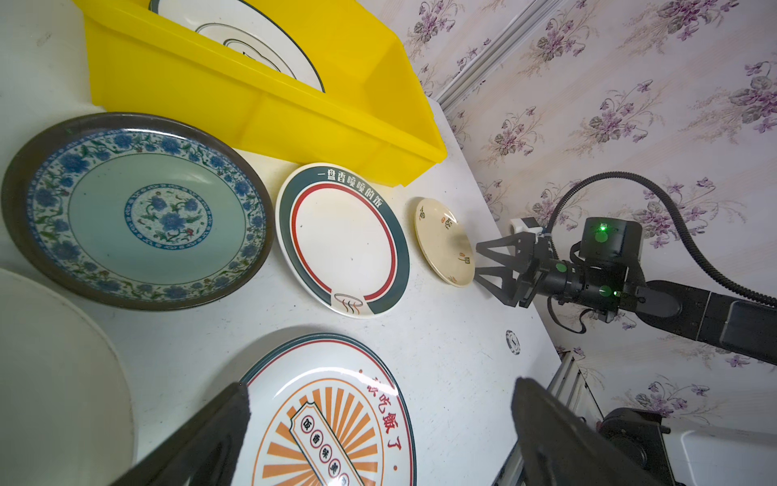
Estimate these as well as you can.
In the wrist camera image, does the green-rimmed plate at column 344, row 245 need to be moved right or left to be at the white plate at column 66, row 406?

Left

On screen, must the green-rimmed plate at column 344, row 245 move down or up to reach the plastic bin at column 160, row 69?

Up

Measured from the camera's view, what's the offset of the white plate at column 66, row 406 from the plastic bin at column 160, row 69 in left/right, up/down and forward/back?

10 mm left / 190 mm down / 47 mm back

When the plastic bin at column 160, row 69 is moved over to the green-rimmed plate at column 344, row 245, does it end up farther from the camera or closer to it?

Farther

